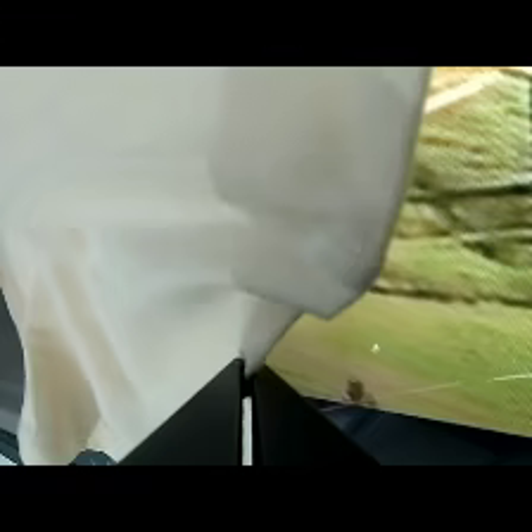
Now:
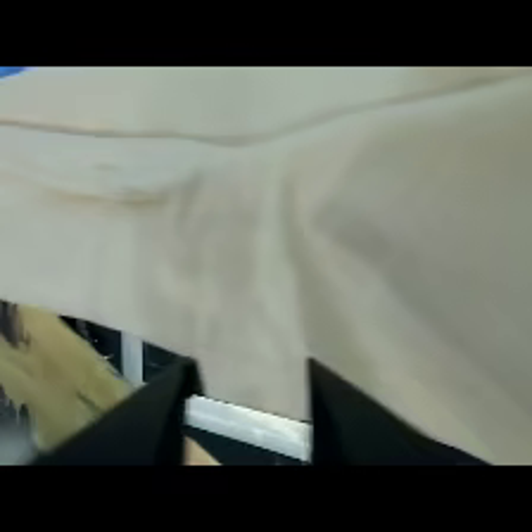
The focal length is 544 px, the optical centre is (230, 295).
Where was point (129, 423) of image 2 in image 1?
on the gripper
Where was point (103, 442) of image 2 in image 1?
on the gripper
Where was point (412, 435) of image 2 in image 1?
on the gripper
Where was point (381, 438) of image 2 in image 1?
on the gripper
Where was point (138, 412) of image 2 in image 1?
on the gripper
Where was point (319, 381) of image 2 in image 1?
on the gripper
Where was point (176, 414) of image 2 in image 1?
on the gripper
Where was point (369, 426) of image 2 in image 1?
on the gripper
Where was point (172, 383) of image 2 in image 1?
on the gripper
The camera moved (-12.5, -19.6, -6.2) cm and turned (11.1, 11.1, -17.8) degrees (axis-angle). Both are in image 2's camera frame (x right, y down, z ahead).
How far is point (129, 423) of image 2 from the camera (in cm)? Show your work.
Match in image 1: it moves with the camera, so can't triangulate
Estimated depth: about 11.9 cm
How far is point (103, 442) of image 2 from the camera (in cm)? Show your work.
Match in image 1: it moves with the camera, so can't triangulate
Estimated depth: about 11.0 cm
